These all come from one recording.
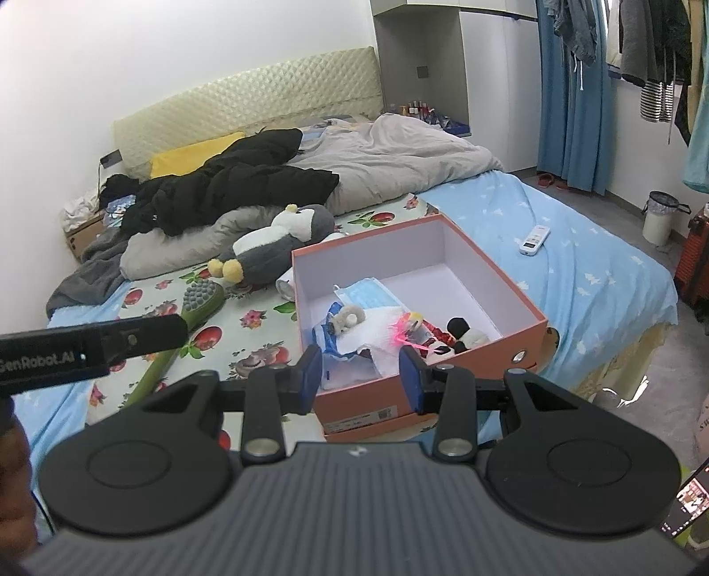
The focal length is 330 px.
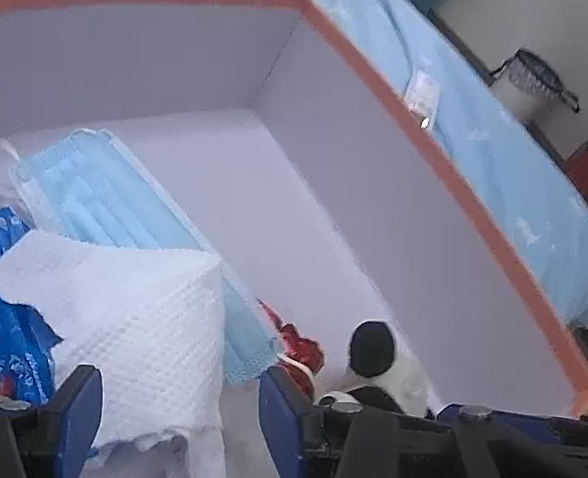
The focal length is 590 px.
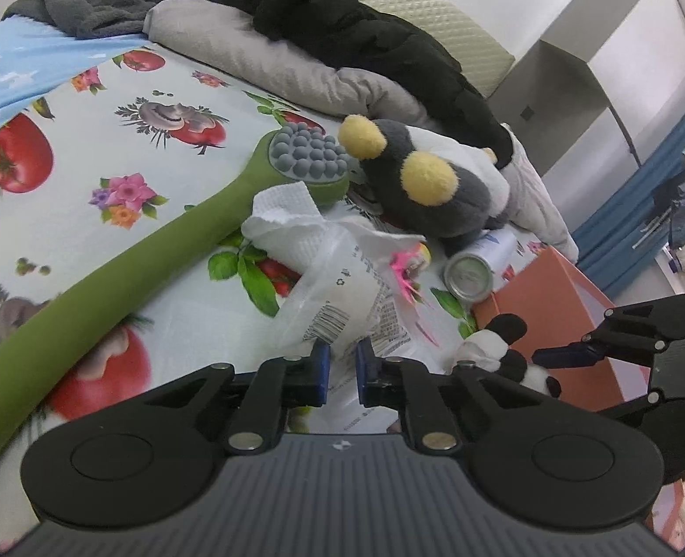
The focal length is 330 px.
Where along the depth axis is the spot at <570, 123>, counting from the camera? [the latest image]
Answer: It's about 151.1 cm away.
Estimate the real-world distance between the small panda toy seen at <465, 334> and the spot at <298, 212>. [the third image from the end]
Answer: About 50.0 cm.
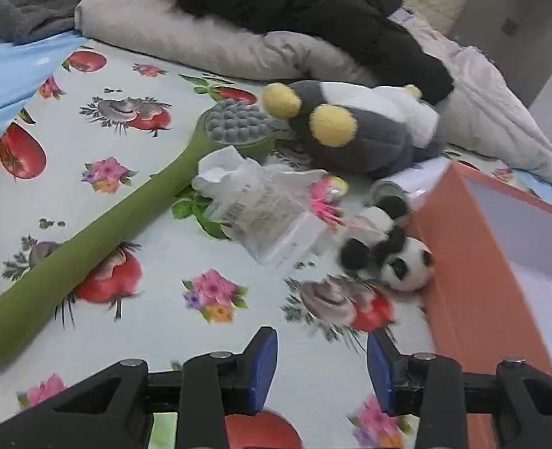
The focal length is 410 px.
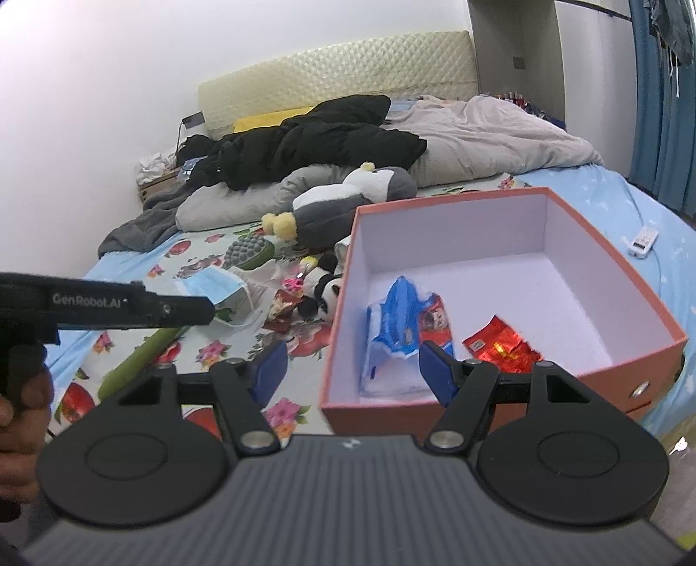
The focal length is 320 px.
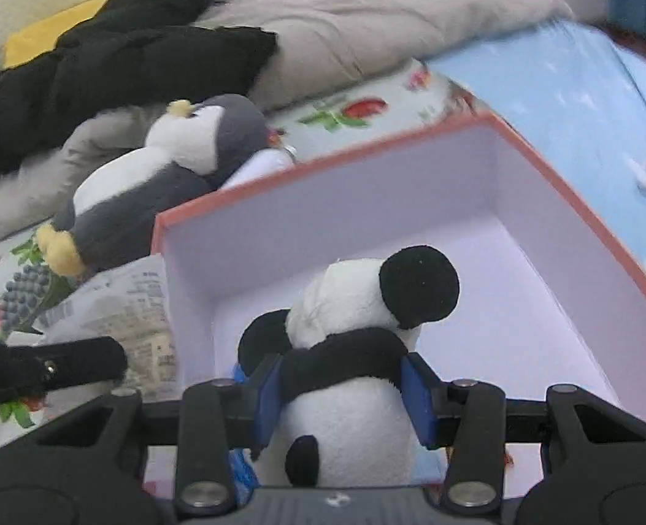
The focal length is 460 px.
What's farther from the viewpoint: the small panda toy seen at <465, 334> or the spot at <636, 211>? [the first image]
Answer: Farther: the spot at <636, 211>
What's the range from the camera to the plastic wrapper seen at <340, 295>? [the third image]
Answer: The camera is 15.4 cm from the plastic wrapper seen at <340, 295>.
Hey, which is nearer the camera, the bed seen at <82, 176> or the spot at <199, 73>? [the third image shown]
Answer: The bed seen at <82, 176>.
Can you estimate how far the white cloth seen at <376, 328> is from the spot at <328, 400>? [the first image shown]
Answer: The distance is about 16.6 cm.
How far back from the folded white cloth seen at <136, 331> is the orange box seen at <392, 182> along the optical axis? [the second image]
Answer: About 14.9 cm further away.
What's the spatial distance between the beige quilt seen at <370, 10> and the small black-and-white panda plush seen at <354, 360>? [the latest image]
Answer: Roughly 77.1 cm.
